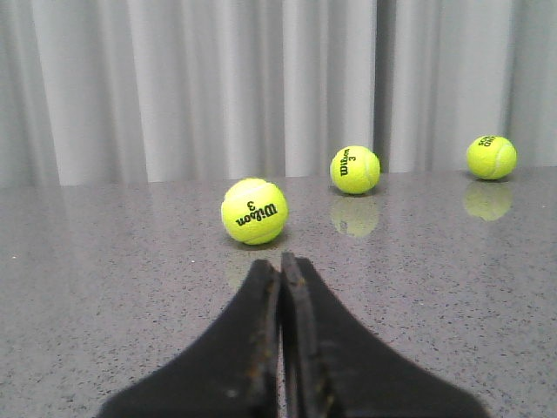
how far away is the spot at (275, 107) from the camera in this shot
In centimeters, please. About 71.6 centimeters.
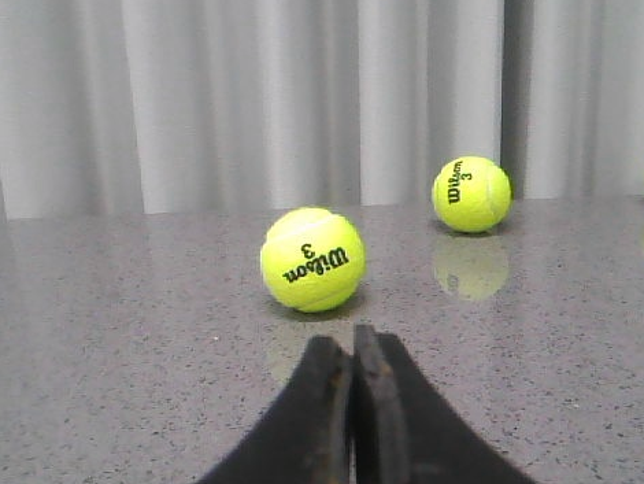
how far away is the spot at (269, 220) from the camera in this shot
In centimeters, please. About 68.0 centimeters.
